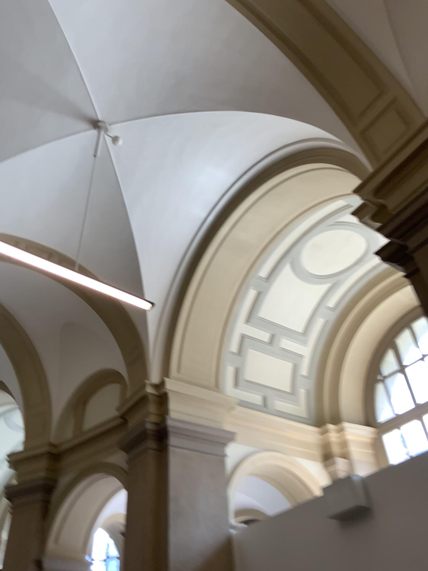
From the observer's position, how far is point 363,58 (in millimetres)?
4016

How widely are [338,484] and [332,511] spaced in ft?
0.82

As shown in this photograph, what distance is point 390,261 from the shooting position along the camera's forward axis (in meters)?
3.69

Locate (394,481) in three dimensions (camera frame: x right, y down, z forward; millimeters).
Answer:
(1524, 1675, 4012)

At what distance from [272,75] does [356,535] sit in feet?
14.0

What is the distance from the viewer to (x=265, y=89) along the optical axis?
4.68 meters

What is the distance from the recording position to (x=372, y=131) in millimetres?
3977

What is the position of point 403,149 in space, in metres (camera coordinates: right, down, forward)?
(1.41, -1.01, 3.55)

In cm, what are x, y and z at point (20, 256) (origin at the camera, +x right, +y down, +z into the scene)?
(-155, -22, 376)

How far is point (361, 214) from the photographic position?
3857 millimetres

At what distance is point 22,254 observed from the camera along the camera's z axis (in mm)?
3789

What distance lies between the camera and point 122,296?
13.6 ft

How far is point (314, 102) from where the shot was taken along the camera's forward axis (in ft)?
14.4

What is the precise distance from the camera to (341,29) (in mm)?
4086
